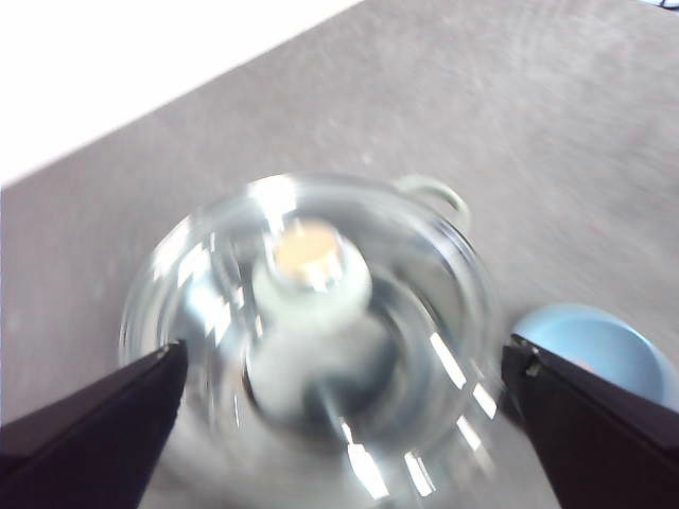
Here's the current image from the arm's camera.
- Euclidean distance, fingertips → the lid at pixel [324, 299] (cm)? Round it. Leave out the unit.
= 17
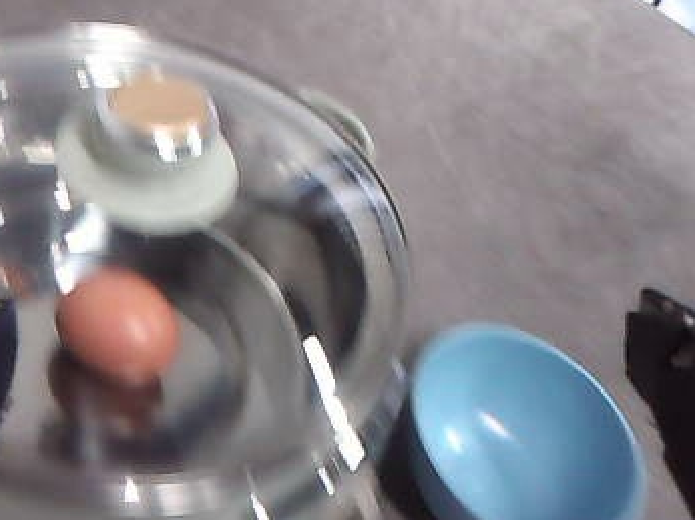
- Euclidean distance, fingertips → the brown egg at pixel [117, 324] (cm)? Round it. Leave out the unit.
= 31
